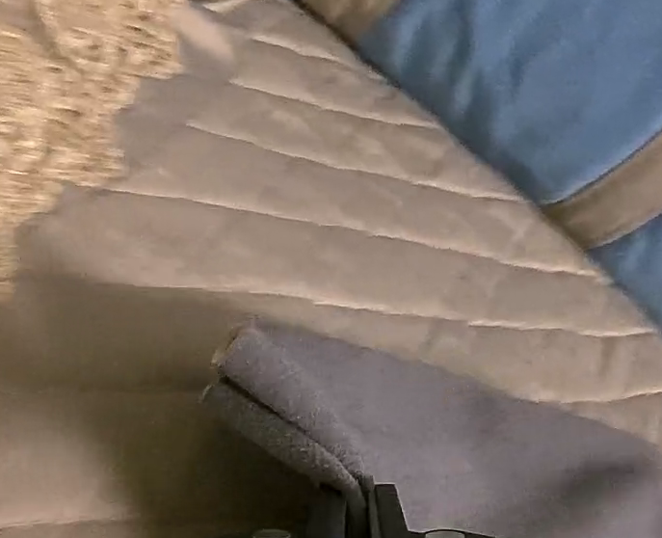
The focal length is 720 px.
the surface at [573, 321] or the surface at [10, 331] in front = surface at [10, 331]
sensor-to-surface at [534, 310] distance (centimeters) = 39
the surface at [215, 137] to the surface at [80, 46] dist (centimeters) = 8
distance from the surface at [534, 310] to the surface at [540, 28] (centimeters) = 16
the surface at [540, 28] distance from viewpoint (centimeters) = 38
